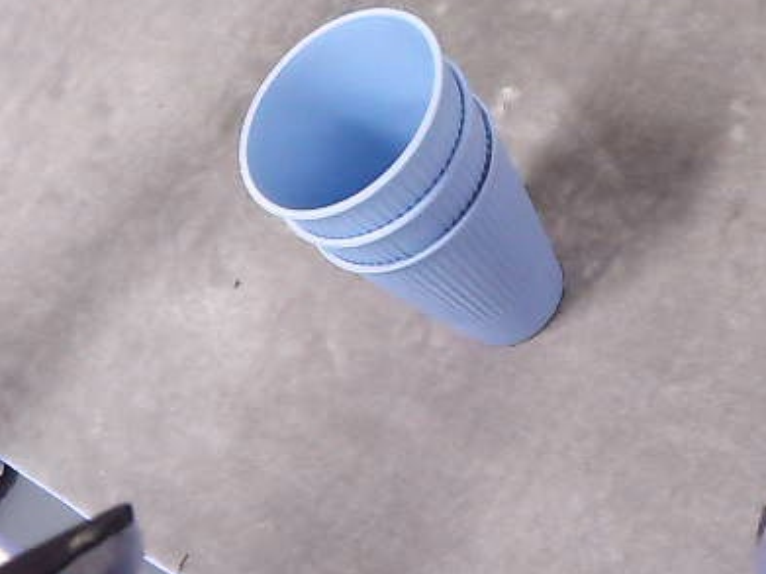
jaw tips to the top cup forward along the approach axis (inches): 9
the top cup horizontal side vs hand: left
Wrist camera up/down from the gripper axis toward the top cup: up
